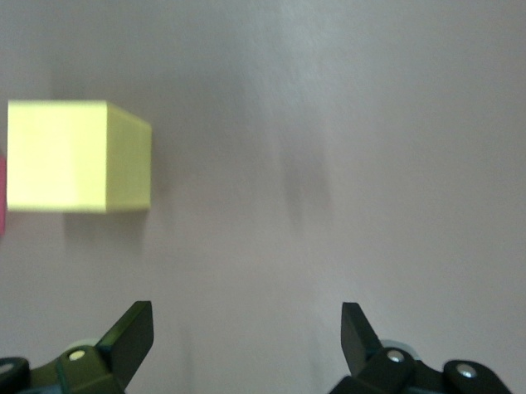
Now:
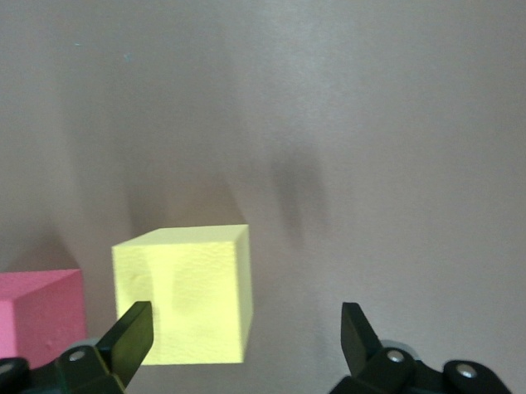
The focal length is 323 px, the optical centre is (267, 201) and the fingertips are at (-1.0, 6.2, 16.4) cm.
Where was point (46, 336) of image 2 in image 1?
out of view
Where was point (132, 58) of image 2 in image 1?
out of view
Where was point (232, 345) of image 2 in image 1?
[99, 195]
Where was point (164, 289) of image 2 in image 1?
[48, 145]
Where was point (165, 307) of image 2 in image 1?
[47, 159]
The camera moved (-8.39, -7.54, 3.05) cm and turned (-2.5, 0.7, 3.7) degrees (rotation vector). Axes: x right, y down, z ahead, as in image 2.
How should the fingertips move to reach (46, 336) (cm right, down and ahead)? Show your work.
In image 1: out of view, so can't triangulate
Depth by eye ~ 18.2 cm
Right of the camera ~ -12.6 cm
Down from the camera ~ 7.7 cm
From the fingertips = (right, down, depth) - fingertips = (-12.6, 7.7, 18.2) - (-1.0, 6.2, 16.4) = (-11.6, 1.5, 1.8) cm
If I closed now, would that point be between the fingertips? no
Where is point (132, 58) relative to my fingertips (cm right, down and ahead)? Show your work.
In image 1: out of view, so can't triangulate
Depth by eye ~ 21.3 cm
Right of the camera ~ -9.0 cm
Down from the camera ~ -9.6 cm
From the fingertips = (right, down, depth) - fingertips = (-9.0, -9.6, 21.3) - (-1.0, 6.2, 16.4) = (-8.0, -15.8, 4.9) cm
If I closed now, would that point be between the fingertips? no
